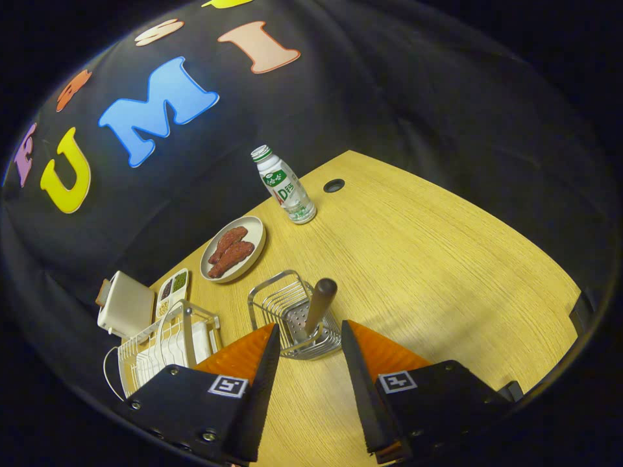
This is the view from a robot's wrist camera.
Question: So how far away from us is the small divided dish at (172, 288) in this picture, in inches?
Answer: 19.8

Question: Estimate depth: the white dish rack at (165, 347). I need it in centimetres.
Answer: 34.2

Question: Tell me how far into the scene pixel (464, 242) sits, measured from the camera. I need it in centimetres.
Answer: 24.9

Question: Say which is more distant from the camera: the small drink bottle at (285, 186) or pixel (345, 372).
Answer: small drink bottle at (285, 186)

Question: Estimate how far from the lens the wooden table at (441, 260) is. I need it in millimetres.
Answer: 253

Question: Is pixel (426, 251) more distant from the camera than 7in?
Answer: yes

